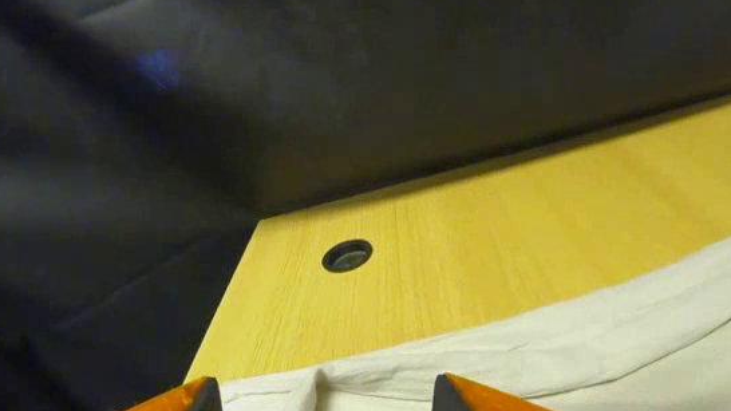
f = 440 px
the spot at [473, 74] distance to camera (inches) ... 17
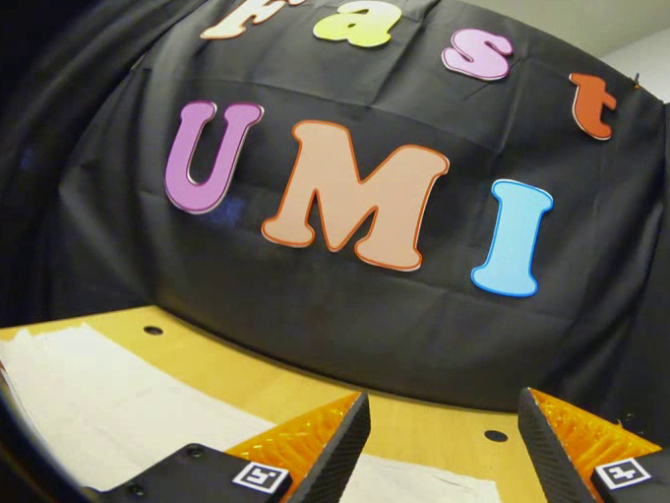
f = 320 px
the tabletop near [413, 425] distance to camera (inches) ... 22
